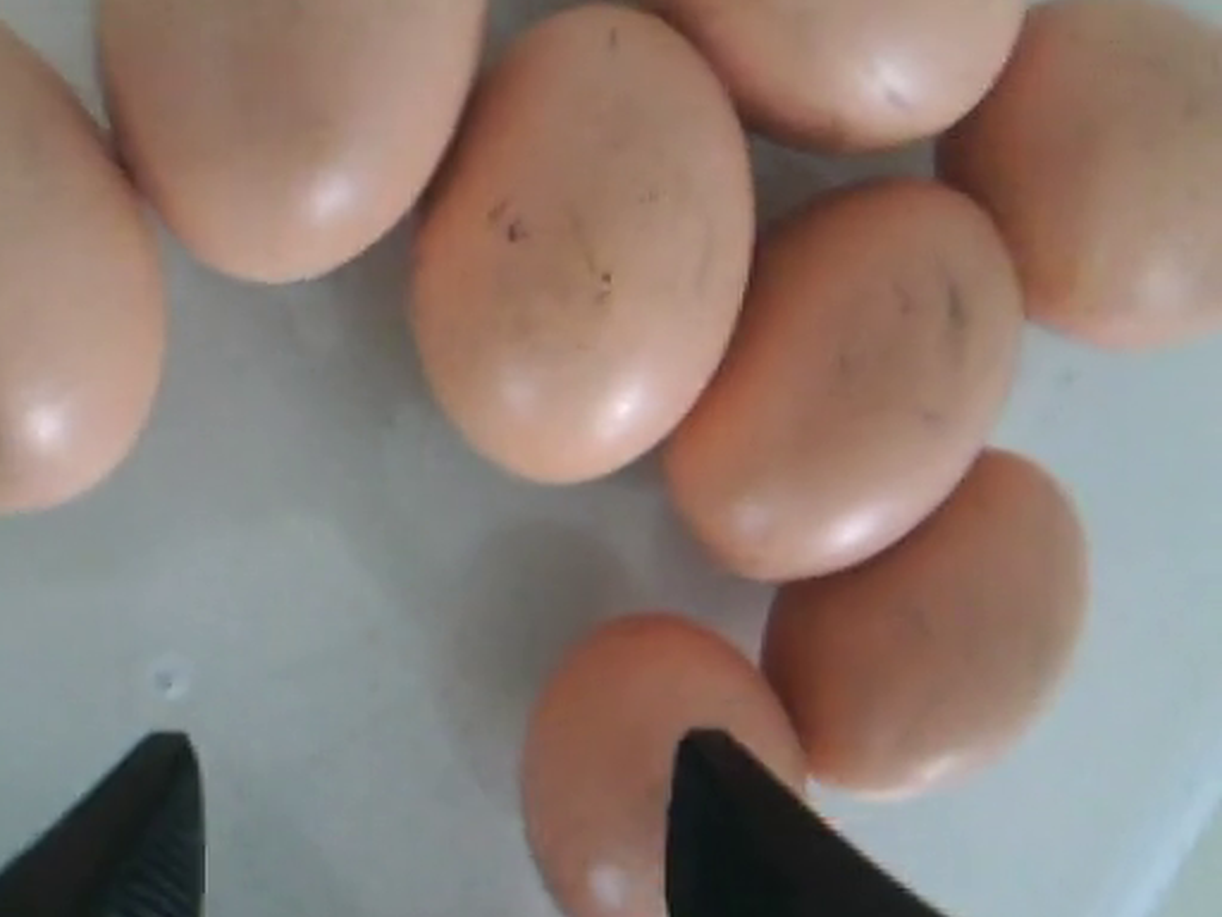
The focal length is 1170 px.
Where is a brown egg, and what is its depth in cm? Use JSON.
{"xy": [583, 251], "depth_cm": 13.4}
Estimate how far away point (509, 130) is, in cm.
13.5
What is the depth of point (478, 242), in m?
0.14
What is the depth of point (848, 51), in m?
0.14
